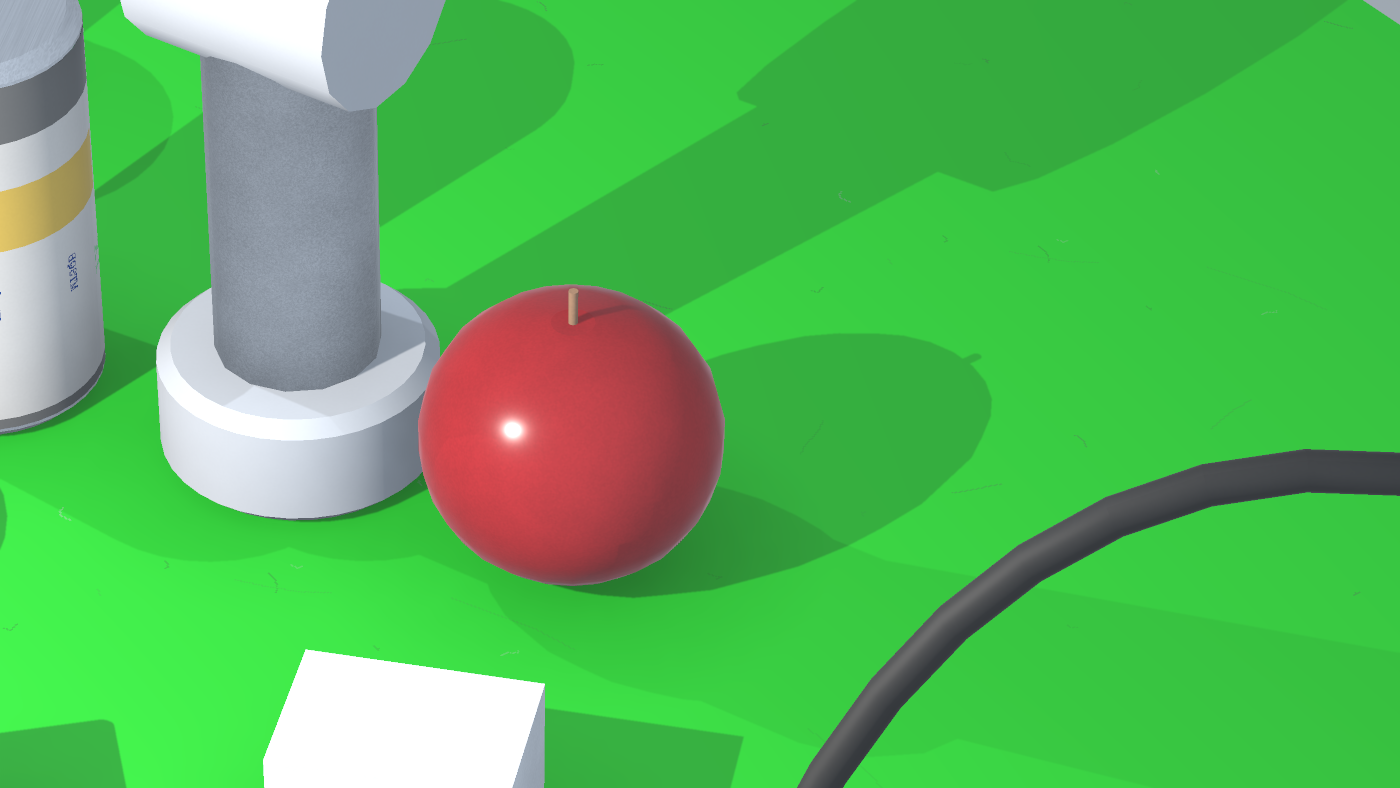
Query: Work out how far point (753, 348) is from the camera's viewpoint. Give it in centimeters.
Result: About 127.9 cm
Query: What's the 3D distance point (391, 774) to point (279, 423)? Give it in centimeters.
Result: About 15.0 cm
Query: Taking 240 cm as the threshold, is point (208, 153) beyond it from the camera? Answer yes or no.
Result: No
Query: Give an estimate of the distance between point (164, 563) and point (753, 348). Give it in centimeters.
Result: About 18.9 cm
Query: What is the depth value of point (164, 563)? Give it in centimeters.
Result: About 119.6 cm
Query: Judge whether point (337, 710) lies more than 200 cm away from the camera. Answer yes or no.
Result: No
